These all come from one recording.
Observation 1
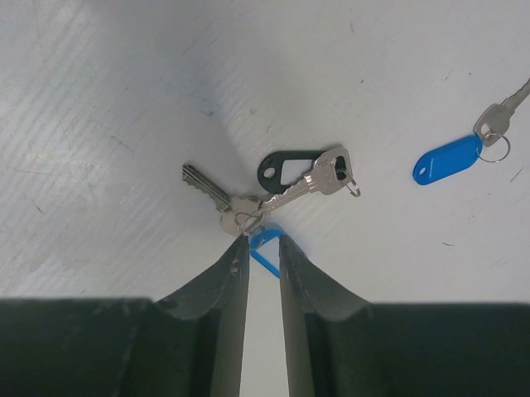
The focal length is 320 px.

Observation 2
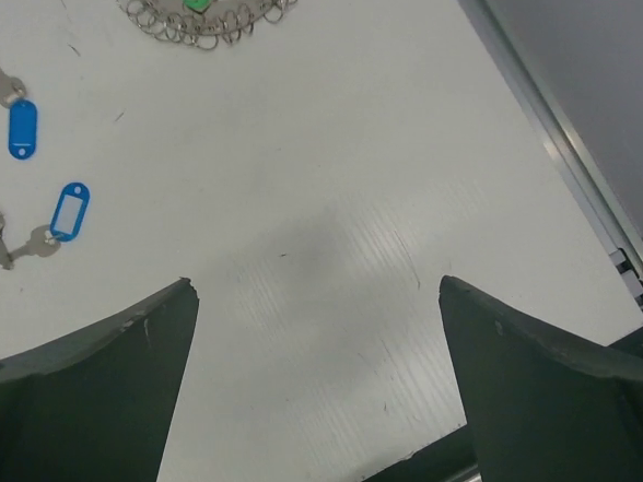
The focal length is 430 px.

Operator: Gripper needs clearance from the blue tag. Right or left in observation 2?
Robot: Right.
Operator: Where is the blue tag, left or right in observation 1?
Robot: Right.
